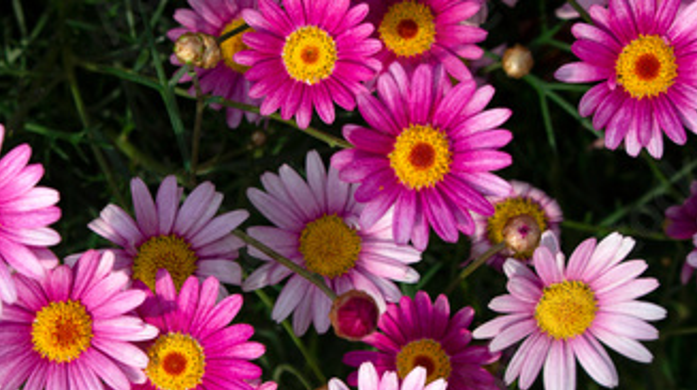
The real-world width of the pale pink daisy flower at 572,314 is close to 0.041 m.
The pale pink daisy flower at 572,314 sits 0.316 m from the camera.
